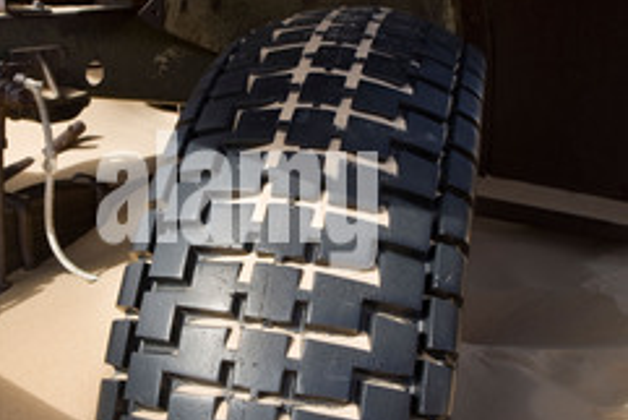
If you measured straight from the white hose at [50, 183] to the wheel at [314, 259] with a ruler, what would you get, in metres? approx. 0.313 metres
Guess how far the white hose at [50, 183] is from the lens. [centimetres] approx. 137.4 centimetres
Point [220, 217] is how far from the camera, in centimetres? approx. 123.1 centimetres
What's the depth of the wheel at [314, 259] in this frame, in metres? approx. 1.186 metres
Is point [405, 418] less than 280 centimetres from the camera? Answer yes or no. yes
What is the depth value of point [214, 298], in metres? approx. 1.190 metres
